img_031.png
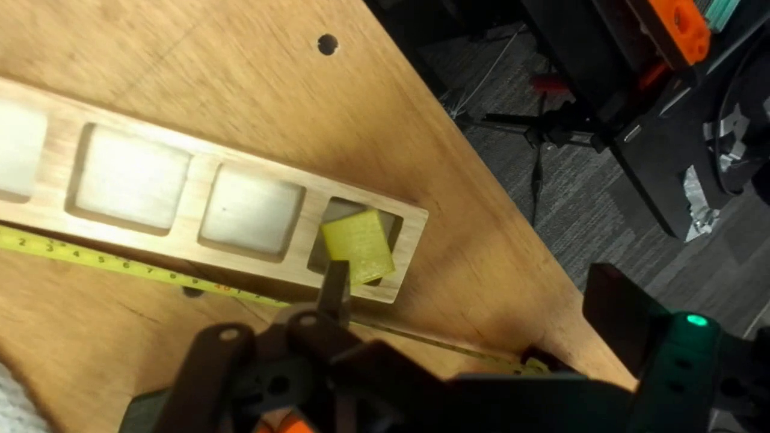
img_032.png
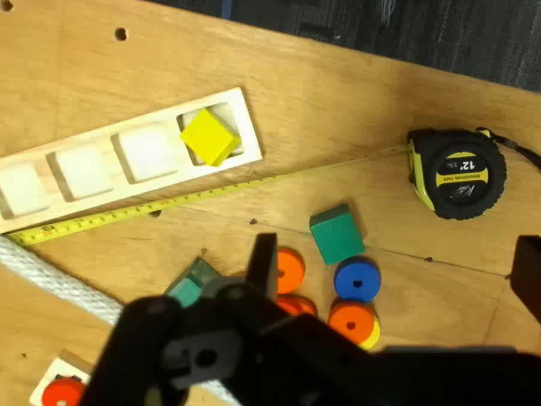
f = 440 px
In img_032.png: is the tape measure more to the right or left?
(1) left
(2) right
2
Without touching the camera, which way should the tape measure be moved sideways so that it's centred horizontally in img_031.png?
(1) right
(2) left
1
